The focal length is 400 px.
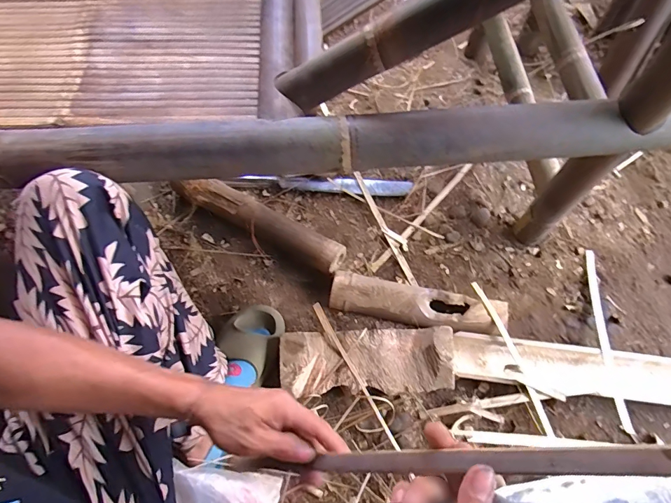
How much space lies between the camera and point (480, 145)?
0.493m

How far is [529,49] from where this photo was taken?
3.228ft

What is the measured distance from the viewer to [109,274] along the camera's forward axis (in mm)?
429

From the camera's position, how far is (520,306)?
0.753m

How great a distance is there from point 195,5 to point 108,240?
414 mm

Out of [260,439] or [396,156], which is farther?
[396,156]

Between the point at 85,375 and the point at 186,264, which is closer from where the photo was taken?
the point at 85,375

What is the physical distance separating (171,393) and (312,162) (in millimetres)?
301

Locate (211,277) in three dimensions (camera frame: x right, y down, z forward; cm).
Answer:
(-24.7, 5.1, 78.8)

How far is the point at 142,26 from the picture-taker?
1.936 feet

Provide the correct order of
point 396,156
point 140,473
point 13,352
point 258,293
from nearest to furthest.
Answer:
point 13,352 < point 140,473 < point 396,156 < point 258,293

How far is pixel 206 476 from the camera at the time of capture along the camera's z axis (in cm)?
54.2

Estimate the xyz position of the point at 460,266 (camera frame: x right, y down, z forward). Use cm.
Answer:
(24.8, 3.0, 78.8)

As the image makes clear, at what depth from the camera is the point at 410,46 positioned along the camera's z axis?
462 millimetres

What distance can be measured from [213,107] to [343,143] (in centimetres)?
18.9

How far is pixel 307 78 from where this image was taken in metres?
0.494

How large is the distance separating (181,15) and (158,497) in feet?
2.118

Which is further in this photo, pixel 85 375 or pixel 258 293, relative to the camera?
pixel 258 293

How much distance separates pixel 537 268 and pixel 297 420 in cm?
61.1

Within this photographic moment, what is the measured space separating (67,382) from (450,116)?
0.495 m

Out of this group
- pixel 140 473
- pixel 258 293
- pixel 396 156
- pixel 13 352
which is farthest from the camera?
pixel 258 293

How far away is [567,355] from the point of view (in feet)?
2.296

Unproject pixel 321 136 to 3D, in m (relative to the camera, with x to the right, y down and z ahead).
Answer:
(-0.017, -0.141, 0.488)
